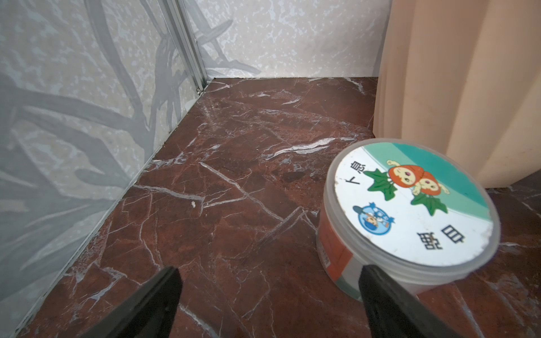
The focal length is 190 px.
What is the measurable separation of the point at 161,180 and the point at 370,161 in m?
0.243

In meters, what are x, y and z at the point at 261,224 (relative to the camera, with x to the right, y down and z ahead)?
(-0.008, 0.054, 0.195)

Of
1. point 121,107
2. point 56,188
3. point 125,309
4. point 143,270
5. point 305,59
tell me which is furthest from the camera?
point 305,59

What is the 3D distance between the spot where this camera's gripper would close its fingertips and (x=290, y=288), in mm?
78

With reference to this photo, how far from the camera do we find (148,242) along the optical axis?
197mm

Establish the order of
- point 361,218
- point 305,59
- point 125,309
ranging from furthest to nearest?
1. point 305,59
2. point 361,218
3. point 125,309

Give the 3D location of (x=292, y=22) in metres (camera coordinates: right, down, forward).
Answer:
(0.042, -0.251, 0.349)

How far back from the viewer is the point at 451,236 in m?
0.090

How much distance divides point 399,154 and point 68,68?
362mm

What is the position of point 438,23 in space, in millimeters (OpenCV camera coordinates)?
(111, -89, 124)

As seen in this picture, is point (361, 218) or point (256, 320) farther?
point (256, 320)

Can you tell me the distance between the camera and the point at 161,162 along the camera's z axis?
0.883 feet

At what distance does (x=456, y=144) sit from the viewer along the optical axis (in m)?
0.156

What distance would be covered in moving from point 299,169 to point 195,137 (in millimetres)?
171

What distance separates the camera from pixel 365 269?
0.090 m

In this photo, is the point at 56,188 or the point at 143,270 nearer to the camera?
the point at 143,270

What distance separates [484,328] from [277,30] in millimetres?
440

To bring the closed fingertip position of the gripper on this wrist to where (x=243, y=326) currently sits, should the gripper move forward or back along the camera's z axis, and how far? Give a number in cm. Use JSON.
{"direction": "forward", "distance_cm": 5.0}

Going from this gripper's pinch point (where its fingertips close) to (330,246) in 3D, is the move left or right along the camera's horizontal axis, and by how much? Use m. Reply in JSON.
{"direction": "right", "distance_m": 0.042}

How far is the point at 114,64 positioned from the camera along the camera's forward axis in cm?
27.9

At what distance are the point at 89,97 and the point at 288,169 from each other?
0.280 meters

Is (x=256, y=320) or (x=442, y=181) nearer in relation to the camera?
(x=442, y=181)

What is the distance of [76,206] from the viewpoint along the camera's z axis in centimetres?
24.7

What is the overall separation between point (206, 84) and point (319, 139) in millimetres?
320

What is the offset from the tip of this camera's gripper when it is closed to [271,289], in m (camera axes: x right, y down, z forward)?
(0.002, 0.045, 0.064)

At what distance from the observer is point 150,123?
0.346 meters

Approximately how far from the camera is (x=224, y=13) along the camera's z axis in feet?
1.175
